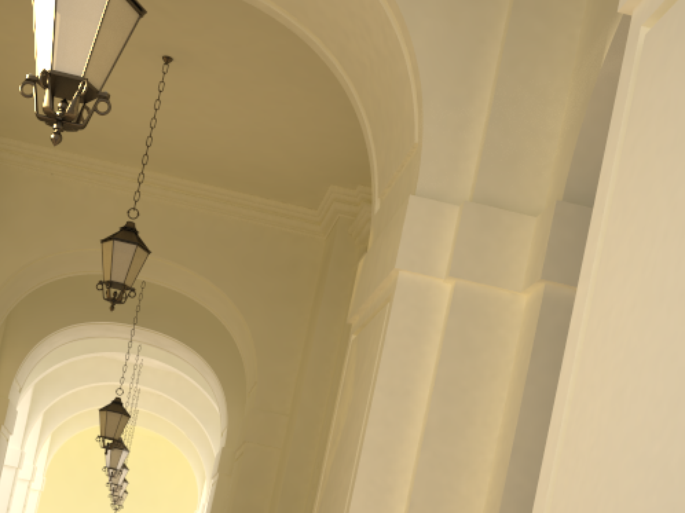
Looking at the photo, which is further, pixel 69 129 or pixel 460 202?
pixel 460 202

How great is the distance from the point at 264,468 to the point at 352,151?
4044 mm

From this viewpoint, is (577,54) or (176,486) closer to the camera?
(577,54)

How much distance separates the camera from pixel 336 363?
1429 cm

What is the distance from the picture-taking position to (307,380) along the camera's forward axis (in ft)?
47.0

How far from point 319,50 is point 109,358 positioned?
2086 cm

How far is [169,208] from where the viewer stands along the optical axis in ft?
51.2

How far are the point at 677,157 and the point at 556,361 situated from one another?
3.38m

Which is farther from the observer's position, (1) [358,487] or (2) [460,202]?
(2) [460,202]

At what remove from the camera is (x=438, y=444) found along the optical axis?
21.7 ft

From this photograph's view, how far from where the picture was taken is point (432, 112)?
7211 mm

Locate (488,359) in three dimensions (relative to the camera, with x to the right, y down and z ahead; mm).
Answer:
(805, 568, 6800)

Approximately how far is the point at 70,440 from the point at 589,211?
35973 millimetres

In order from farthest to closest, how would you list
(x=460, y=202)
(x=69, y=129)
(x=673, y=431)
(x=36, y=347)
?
(x=36, y=347), (x=460, y=202), (x=69, y=129), (x=673, y=431)

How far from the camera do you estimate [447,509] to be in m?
6.55

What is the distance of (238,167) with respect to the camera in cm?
1478

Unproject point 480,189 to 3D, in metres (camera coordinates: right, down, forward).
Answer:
(0.75, -0.35, 7.04)

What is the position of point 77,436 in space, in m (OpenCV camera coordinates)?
(-9.05, 6.00, 40.64)

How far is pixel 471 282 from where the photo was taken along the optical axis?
271 inches

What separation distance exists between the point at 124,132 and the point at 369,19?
7.12 meters

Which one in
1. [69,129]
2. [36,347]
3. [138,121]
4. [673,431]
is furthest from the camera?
[36,347]

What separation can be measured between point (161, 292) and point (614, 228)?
16746mm

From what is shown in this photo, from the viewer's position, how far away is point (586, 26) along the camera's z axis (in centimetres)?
727
